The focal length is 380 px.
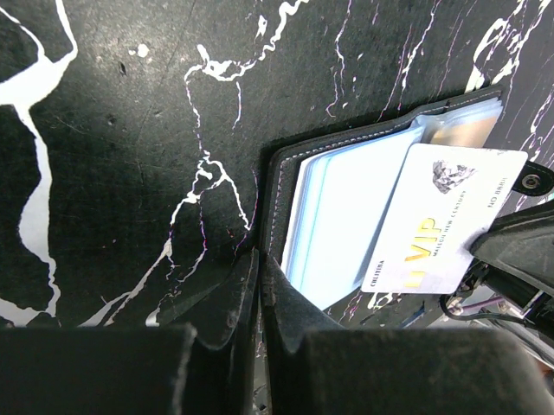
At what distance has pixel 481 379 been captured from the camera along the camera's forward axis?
0.03m

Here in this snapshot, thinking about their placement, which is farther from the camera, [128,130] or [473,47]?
[473,47]

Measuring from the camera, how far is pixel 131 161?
0.303ft

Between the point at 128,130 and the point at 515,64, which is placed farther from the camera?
the point at 515,64

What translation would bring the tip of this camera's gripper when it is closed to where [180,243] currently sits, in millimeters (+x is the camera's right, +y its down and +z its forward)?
(-23, -8, -29)

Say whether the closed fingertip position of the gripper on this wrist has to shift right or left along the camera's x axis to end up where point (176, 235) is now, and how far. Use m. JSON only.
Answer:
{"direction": "left", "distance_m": 0.024}

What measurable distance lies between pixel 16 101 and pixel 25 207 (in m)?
0.03

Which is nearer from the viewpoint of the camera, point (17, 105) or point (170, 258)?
point (17, 105)

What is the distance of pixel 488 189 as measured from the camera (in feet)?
0.55

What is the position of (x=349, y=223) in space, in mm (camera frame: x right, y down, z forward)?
(32, 7, 167)

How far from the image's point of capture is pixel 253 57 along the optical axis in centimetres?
9.9

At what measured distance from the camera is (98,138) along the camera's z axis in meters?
0.08

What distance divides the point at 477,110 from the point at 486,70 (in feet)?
0.06

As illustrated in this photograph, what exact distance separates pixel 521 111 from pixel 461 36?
0.435 feet

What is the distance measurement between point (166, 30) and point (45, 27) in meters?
0.02

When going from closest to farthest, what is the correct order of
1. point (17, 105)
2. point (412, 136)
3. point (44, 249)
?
1. point (17, 105)
2. point (44, 249)
3. point (412, 136)

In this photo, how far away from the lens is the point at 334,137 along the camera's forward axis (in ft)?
0.45

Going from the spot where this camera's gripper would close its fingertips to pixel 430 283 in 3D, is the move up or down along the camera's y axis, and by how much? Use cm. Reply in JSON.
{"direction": "down", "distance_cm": 2.2}

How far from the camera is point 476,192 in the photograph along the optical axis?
169 millimetres

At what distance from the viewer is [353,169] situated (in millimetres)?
149

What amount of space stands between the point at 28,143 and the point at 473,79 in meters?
0.19

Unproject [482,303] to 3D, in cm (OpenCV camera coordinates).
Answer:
(30.0, 14.1, 55.2)

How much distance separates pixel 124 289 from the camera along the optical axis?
0.12m

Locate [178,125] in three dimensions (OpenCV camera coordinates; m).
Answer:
(-0.025, -0.021, 0.096)

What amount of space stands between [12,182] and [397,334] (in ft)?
0.27

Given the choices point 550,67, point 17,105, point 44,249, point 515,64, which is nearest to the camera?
point 17,105

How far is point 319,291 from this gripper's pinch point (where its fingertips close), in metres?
0.05
